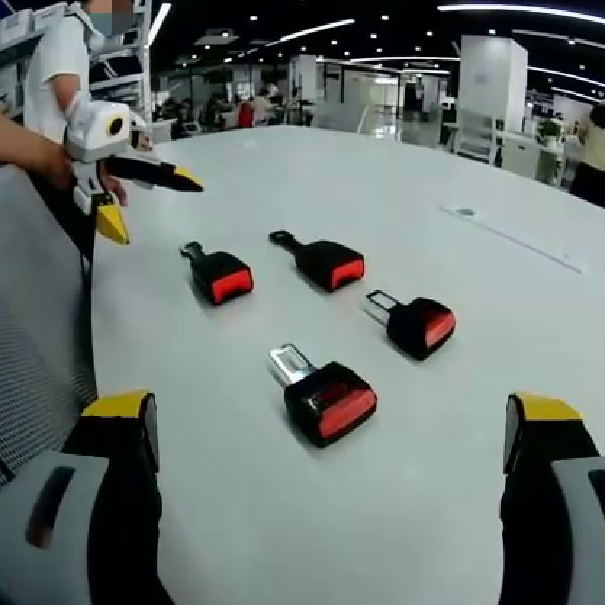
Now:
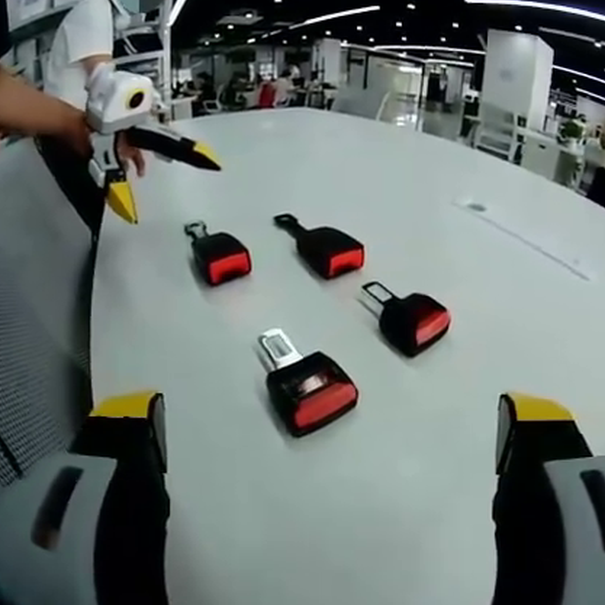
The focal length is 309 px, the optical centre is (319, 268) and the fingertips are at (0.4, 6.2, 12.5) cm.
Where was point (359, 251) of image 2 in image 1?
[359, 262]
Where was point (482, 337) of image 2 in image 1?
[486, 336]
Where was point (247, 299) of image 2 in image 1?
[251, 316]
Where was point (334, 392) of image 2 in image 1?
[354, 400]
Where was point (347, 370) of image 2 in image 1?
[365, 378]
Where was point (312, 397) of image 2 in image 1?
[333, 407]
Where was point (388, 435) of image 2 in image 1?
[408, 438]
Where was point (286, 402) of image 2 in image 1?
[307, 414]
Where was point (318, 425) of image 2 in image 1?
[340, 434]
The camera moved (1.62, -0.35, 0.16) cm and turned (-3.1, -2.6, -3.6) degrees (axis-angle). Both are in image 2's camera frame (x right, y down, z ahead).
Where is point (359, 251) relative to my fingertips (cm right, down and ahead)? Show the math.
In image 1: (359, 262)
Lens distortion: small
Without the rotation = (359, 262) rotated by (3.1, 2.6, 3.6) degrees = (374, 248)
Parallax in x = 374 - 359 = 15 px
Pixels from centre = 374 - 319 = 55 px
Depth = (focal length * move right - pixels from centre * move ahead) / parallax = (309 * 1.62 - 55 * 0.16) / 15 = (500.58 - 8.8) / 15 = 491.78 / 15 = 32.8 cm
Right of the camera = (x - centre x) * depth / focal length = (359 - 319) * 32.8 / 309 = 4.2 cm
Down from the camera = (y - centre y) * depth / focal length = (251 - 268) * 32.8 / 309 = -1.8 cm
Offset = (right, down, depth) - fingertips = (4.2, -1.8, 32.8) - (0.4, 6.2, 12.5) = (3.8, -8.0, 20.3) cm
Would the fingertips close on that exact spot? no
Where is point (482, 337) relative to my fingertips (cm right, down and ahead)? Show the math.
In image 1: (486, 336)
Lens distortion: too large to triangulate
Depth by eye ≈ 26.7 cm
Right of the camera ≈ 15.9 cm
Down from the camera ≈ 6.7 cm
Offset = (right, down, depth) - fingertips = (15.9, 6.7, 26.7) - (0.4, 6.2, 12.5) = (15.5, 0.5, 14.2) cm
Would the fingertips close on that exact spot? no
